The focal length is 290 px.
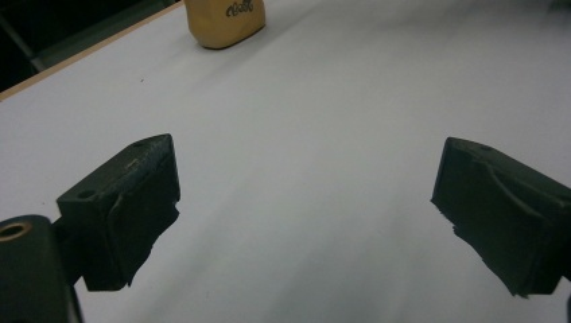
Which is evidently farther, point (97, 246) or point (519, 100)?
point (519, 100)

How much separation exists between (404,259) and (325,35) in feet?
0.77

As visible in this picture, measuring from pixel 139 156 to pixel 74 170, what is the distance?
0.17 meters

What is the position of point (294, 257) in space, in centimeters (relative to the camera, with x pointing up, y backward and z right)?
(-4.5, -13.4, 0.5)

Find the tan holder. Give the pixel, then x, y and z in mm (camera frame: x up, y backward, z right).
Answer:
(224, 22), at (136, -285, -59)

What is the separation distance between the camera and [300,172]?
0.558 ft

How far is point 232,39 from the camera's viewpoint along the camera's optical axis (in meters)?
0.30

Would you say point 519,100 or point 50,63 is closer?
point 519,100

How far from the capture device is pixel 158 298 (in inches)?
5.19

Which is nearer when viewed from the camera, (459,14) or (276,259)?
(276,259)

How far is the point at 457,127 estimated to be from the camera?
0.17 metres

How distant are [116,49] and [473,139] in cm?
40.5

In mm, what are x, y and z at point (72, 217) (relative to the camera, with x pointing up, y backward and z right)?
(-13, -64, -47)

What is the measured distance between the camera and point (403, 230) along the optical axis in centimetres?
13.4

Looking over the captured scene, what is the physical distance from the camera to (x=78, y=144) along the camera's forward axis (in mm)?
233

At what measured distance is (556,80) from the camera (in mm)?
188

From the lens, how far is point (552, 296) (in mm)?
106
